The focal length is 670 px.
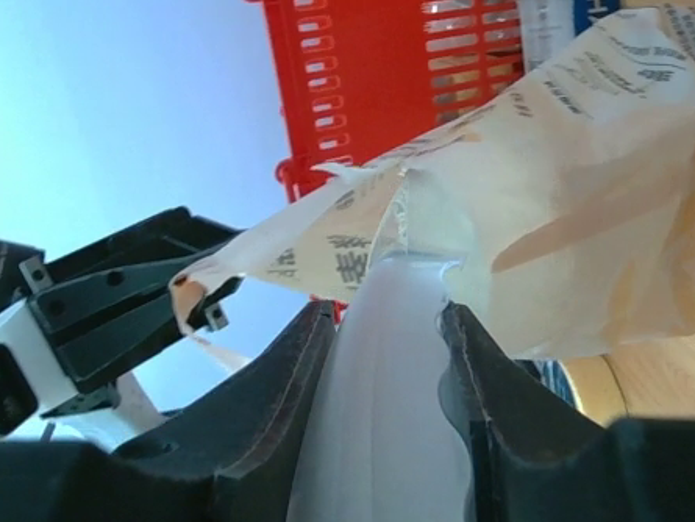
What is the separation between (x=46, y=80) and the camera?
0.88 m

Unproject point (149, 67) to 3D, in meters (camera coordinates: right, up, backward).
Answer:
(-0.260, 0.255, -0.886)

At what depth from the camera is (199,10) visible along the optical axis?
2.835 ft

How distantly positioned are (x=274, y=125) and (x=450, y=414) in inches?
33.87

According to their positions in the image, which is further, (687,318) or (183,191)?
(183,191)

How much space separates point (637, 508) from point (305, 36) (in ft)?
1.69

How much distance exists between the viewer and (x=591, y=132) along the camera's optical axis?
22.6 centimetres

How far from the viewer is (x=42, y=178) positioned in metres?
0.93

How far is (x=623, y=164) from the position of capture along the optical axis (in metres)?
0.22

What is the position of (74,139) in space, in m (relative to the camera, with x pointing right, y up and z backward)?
(-0.366, 0.164, -0.912)

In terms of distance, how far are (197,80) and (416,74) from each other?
44.9 cm

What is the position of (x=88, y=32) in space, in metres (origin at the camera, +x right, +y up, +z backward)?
(-0.332, 0.294, -0.862)

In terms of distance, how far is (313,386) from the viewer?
10.7cm

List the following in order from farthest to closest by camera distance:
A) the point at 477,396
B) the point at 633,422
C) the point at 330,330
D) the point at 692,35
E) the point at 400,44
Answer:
the point at 400,44, the point at 692,35, the point at 330,330, the point at 477,396, the point at 633,422

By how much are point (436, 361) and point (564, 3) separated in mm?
392

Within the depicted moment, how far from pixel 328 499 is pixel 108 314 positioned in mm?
305

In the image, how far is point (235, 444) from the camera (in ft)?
0.23

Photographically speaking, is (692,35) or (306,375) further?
(692,35)

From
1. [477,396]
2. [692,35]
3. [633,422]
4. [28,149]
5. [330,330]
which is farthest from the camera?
[28,149]

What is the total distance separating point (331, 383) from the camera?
11.6 centimetres

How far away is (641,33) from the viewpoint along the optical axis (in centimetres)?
26.0

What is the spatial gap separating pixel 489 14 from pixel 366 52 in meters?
0.11

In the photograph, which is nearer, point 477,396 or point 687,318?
point 477,396
